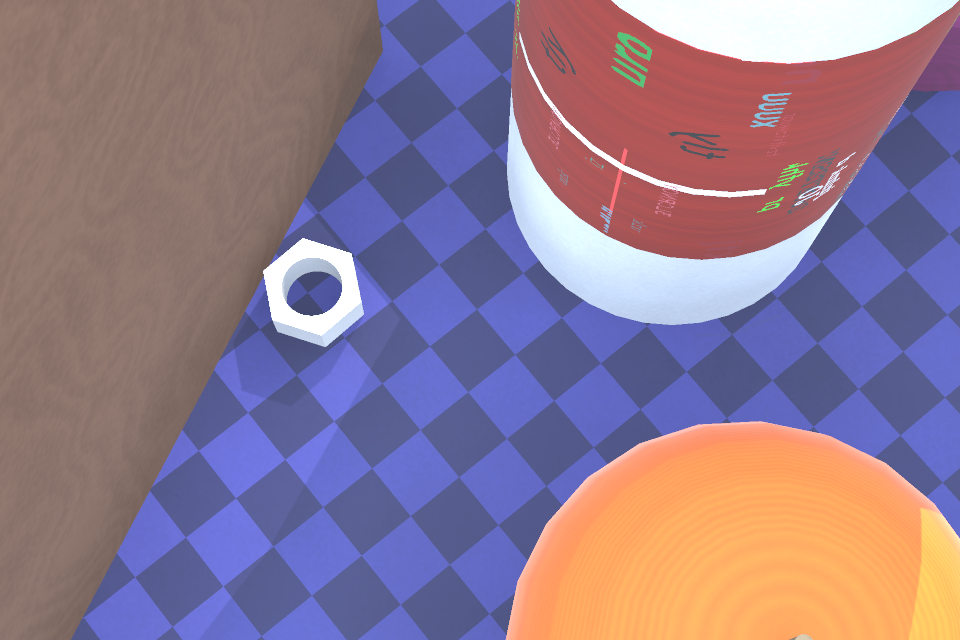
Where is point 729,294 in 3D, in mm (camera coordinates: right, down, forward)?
(43, -4, 285)

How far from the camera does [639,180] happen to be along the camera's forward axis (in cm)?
23.5

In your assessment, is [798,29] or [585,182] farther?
[585,182]

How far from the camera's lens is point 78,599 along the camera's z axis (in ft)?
0.913

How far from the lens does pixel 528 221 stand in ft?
0.961

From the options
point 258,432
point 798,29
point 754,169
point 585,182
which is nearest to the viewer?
point 798,29

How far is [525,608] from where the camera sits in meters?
0.241

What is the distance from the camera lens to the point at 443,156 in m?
0.309

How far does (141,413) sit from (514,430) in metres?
0.068

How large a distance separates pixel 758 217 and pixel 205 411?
0.358 feet

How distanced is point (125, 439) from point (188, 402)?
0.028 m

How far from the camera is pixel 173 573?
28.8cm

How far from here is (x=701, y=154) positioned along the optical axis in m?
0.218

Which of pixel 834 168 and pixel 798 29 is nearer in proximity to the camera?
pixel 798 29

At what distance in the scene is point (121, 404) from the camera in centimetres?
25.4

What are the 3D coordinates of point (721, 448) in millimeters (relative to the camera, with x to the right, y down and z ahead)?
(35, 19, 237)

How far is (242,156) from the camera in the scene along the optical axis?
0.845ft

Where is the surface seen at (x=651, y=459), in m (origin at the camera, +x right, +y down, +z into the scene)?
(0.025, 0.020, 0.241)

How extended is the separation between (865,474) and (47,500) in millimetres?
118

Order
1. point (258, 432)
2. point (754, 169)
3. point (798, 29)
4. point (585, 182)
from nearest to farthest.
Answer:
point (798, 29) < point (754, 169) < point (585, 182) < point (258, 432)

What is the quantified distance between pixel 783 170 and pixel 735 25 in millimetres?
46

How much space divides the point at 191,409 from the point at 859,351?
0.397 feet

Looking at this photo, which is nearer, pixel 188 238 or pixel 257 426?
pixel 188 238
